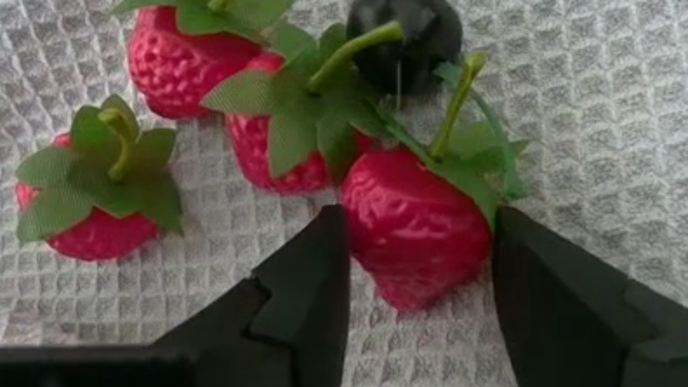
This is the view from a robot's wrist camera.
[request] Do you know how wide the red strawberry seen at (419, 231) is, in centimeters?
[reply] 2.2
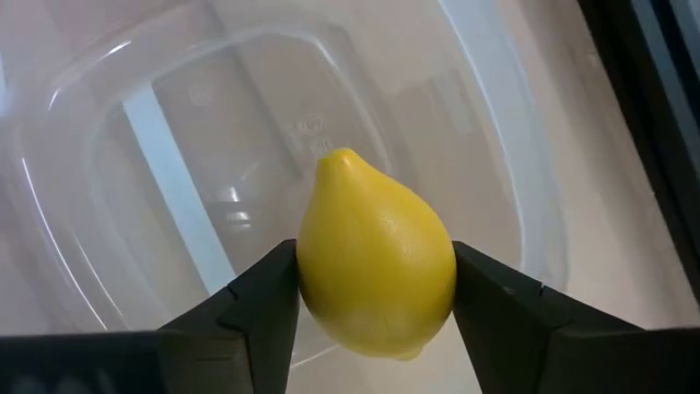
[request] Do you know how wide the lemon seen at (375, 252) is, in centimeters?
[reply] 4.5
